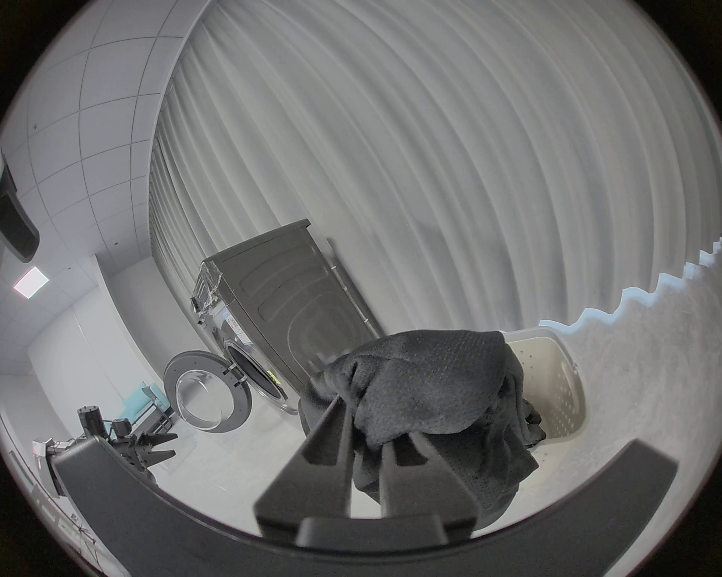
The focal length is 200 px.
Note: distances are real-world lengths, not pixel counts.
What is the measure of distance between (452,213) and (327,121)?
1.902ft

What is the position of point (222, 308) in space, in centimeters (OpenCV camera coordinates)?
(-35.2, 5.2, 43.0)

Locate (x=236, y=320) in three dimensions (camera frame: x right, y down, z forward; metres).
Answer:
(-0.304, 0.080, 0.422)

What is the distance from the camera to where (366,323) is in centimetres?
78.5

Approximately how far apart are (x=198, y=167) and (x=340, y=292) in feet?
4.677

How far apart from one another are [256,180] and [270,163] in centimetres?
12.2

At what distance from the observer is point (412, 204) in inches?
26.28

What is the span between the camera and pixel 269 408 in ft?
3.887

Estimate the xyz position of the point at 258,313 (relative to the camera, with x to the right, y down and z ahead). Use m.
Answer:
(-0.264, 0.066, 0.465)

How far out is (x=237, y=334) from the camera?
46.5cm

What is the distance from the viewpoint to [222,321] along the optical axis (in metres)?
0.482

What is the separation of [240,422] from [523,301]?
1.350 meters

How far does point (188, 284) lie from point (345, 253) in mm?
2605

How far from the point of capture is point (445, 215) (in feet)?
1.976

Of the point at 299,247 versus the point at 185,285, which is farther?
the point at 185,285

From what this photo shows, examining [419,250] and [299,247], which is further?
[419,250]

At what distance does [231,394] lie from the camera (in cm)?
73.7

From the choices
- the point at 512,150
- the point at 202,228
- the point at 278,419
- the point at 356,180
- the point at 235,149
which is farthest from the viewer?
the point at 202,228

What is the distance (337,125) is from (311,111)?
0.409ft

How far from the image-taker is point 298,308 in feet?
1.847

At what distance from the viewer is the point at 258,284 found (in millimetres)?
485

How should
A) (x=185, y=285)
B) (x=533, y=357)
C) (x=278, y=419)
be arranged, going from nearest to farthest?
(x=533, y=357) → (x=278, y=419) → (x=185, y=285)

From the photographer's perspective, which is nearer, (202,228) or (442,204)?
(442,204)
